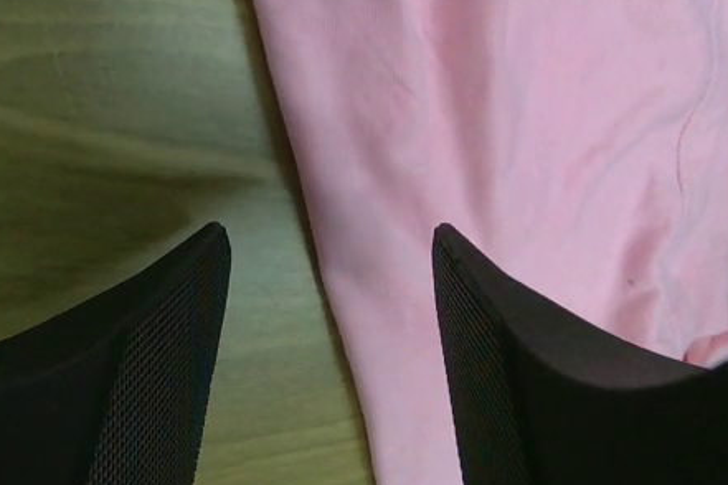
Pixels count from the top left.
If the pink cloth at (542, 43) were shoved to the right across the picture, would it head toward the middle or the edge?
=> the edge
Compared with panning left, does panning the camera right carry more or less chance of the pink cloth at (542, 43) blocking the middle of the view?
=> more
